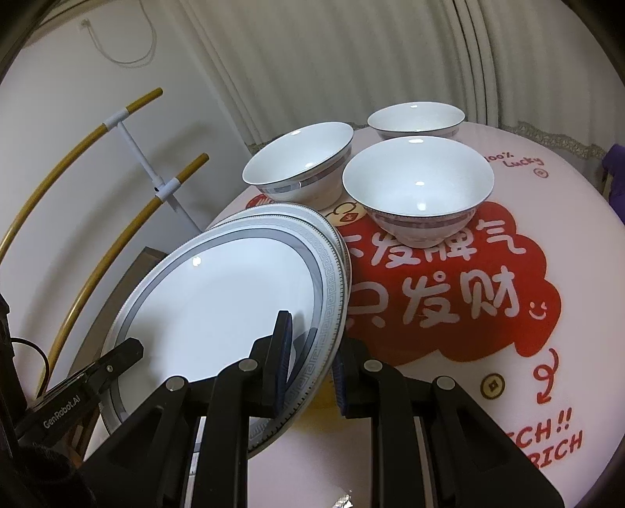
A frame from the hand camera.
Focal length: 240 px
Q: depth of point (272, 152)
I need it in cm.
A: 25.5 cm
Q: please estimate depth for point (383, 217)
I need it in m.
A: 0.136 m
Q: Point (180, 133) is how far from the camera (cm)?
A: 113.5 cm
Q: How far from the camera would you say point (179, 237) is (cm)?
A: 129.8 cm
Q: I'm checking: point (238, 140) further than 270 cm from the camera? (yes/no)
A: no
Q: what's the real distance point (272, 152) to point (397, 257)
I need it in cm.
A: 18.0 cm
